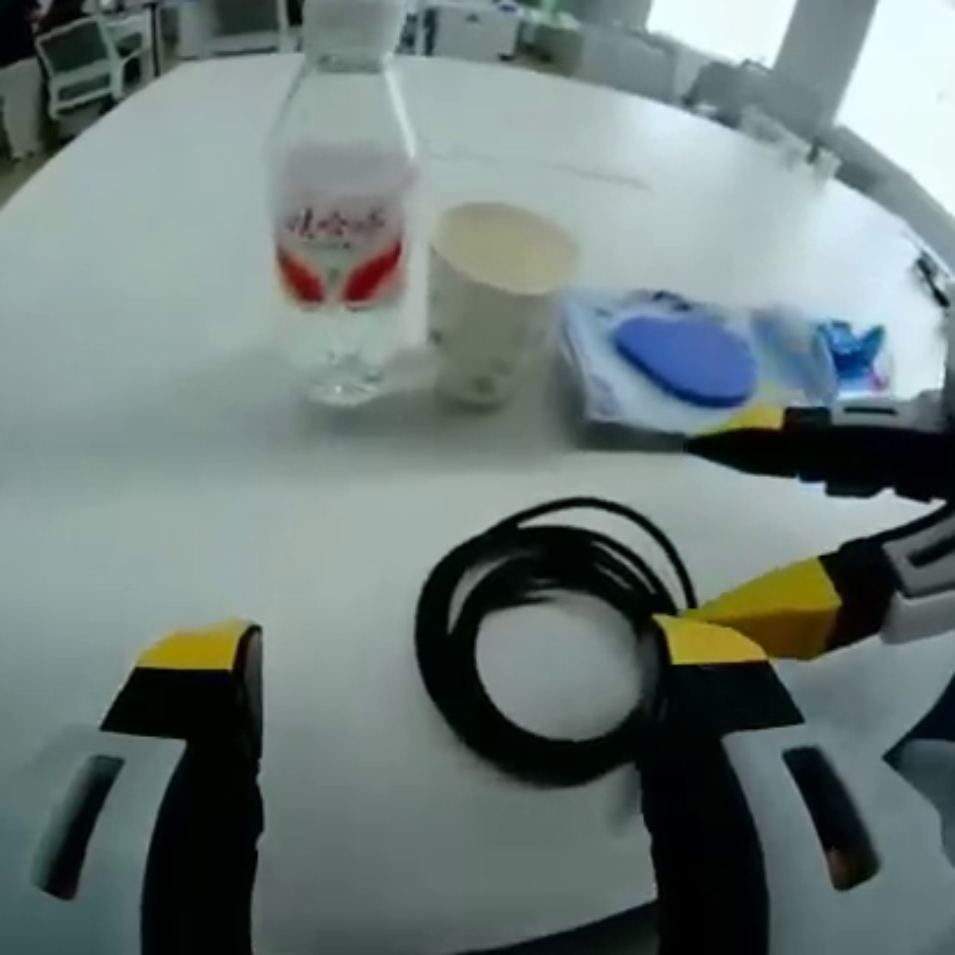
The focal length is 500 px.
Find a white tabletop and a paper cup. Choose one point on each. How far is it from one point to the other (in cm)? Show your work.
White tabletop: pixel (63, 428), depth ≈ 20.2 cm
Paper cup: pixel (496, 300), depth ≈ 18.1 cm
Gap in the image plane ≈ 22.0 cm
Depth gap = 20.2 - 18.1 = 2.1 cm
Distance = √(gap in the image plane² + depth gap²) = √(22.0² + 2.1²) = 22.1 cm
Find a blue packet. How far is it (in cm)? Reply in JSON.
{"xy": [702, 363], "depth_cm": 27.3}
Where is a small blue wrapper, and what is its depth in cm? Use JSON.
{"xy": [842, 347], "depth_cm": 30.2}
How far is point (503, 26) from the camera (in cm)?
221.3
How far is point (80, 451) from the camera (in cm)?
19.6
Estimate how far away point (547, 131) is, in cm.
54.9
